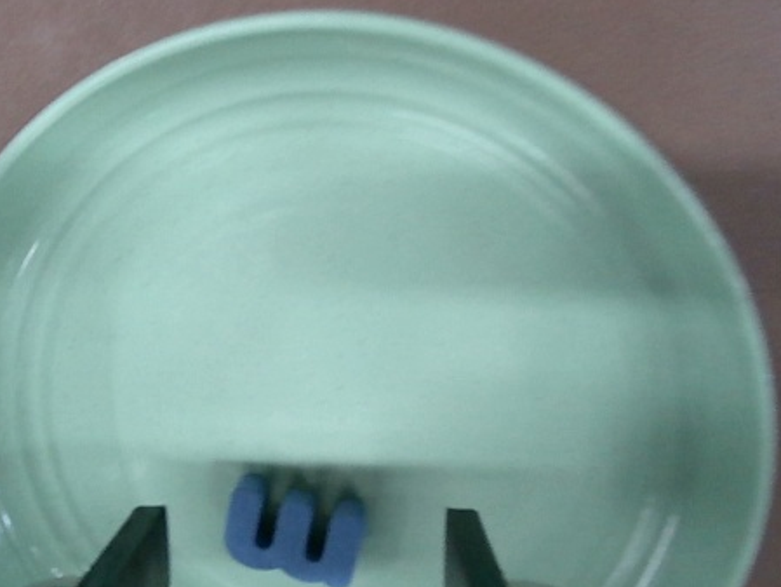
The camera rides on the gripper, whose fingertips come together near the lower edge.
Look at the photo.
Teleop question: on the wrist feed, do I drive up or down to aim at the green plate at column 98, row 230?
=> Up
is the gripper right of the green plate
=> Yes
